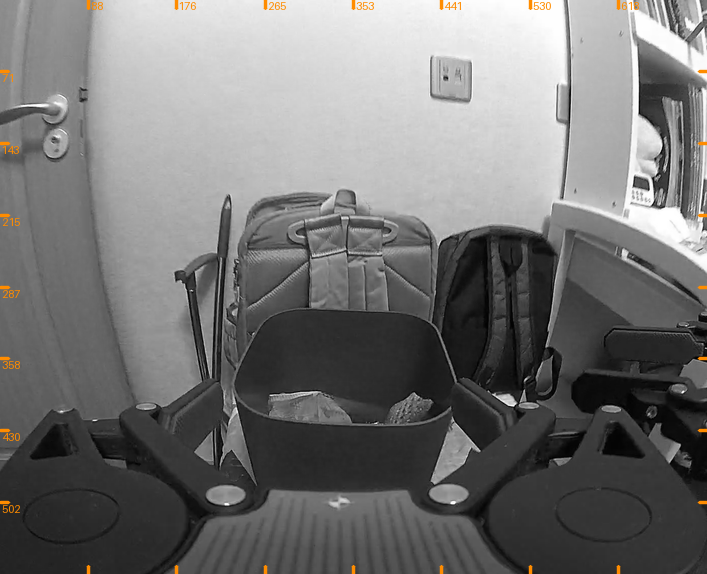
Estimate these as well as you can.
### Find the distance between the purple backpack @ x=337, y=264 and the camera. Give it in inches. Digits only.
20.8

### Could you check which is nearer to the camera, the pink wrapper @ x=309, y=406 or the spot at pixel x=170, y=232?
pink wrapper @ x=309, y=406

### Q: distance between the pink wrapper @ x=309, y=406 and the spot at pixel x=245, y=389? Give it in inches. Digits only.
5.6

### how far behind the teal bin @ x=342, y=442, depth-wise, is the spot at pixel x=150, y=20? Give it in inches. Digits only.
8.0

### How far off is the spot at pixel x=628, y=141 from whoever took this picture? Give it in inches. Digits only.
20.4

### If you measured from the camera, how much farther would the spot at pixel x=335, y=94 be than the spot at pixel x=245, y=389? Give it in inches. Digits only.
9.9

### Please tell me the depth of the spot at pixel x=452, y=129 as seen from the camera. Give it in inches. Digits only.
27.0

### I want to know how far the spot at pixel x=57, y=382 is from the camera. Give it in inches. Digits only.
24.9

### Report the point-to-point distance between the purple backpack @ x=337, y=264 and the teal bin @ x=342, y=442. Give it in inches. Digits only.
10.6

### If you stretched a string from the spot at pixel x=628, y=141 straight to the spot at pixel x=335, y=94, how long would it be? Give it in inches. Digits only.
21.8

